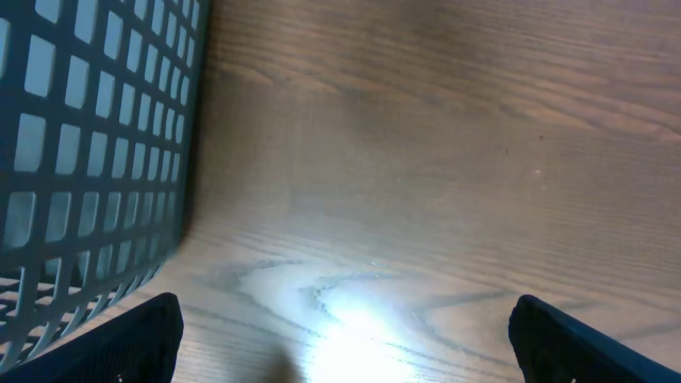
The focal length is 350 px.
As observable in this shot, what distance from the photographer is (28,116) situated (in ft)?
0.508

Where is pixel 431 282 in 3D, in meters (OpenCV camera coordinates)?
(0.093, 0.094, 0.362)

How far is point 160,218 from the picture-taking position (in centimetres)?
30.5

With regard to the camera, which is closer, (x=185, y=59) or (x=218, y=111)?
(x=185, y=59)

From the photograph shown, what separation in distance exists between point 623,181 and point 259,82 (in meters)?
0.397

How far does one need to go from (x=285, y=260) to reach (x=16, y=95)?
0.261 meters

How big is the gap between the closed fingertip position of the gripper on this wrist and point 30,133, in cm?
16.7

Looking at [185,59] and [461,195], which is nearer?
[185,59]

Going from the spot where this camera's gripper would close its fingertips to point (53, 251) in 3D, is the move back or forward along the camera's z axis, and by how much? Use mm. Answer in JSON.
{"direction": "forward", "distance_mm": 85}

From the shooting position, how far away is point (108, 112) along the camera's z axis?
210 millimetres

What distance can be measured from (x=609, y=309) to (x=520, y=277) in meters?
0.096

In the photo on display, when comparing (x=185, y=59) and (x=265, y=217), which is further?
(x=265, y=217)

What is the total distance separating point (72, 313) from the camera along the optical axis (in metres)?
0.207

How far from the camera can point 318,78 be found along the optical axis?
371 millimetres

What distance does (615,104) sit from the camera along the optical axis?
358 millimetres

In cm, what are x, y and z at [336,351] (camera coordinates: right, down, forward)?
(-0.7, 16.8, 36.4)

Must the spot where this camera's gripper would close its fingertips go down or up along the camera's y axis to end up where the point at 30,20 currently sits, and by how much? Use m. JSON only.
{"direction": "up", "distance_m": 0.109}

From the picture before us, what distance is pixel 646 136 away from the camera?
1.167 feet

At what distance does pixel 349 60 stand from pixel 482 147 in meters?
0.169

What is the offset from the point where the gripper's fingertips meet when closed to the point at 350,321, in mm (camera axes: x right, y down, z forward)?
(9, 103, 269)

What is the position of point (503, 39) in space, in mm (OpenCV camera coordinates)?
(171, -162, 364)

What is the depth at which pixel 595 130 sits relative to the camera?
0.358 m

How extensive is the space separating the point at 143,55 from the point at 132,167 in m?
0.079

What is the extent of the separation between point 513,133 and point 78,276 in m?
0.388

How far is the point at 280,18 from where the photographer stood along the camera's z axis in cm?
37.4
